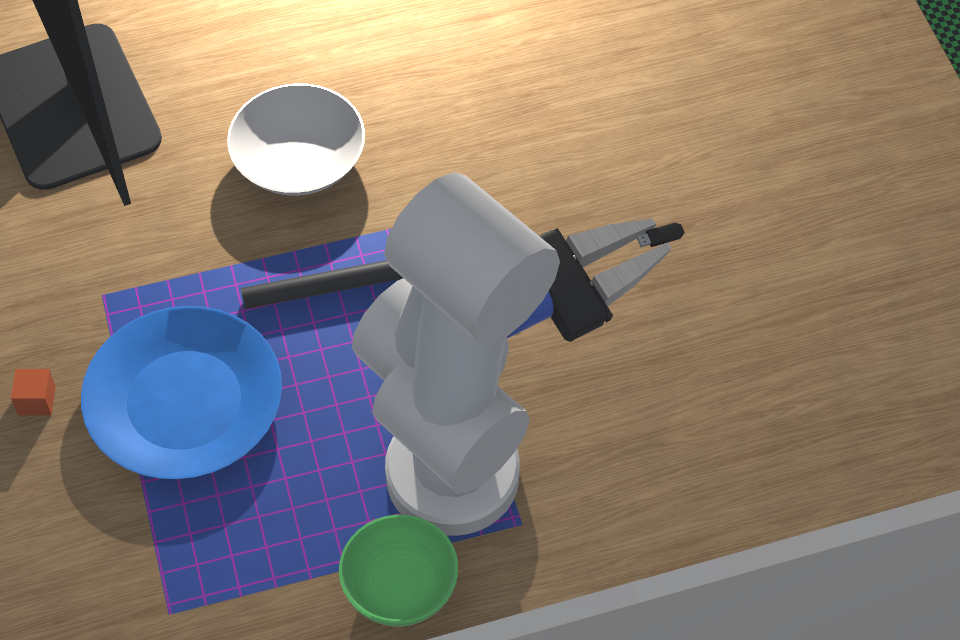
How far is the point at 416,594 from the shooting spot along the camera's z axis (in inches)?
79.32

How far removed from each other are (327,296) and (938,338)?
27.41 inches

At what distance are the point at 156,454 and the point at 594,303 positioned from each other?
504 millimetres

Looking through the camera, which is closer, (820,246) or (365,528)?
(365,528)

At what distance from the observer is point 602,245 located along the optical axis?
80.97 inches

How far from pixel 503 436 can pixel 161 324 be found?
45.8cm

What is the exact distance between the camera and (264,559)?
204.1cm

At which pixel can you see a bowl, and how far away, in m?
(398, 570), 2.030 m

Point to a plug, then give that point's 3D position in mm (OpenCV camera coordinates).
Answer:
(661, 235), at (196, -91, 2086)

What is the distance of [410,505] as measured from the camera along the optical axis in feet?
6.679

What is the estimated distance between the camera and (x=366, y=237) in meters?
2.262

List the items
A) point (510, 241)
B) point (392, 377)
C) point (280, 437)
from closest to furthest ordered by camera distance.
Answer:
point (510, 241) < point (392, 377) < point (280, 437)

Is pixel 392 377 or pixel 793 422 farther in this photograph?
pixel 793 422

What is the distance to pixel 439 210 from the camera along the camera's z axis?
1740 mm

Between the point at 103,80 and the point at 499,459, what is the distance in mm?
760

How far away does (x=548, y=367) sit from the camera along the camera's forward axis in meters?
2.167

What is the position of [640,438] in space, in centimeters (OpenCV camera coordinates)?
(17.6, 13.0, 211.8)

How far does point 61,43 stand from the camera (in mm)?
2103

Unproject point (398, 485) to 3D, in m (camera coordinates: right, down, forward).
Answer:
(-0.086, 0.175, 2.048)
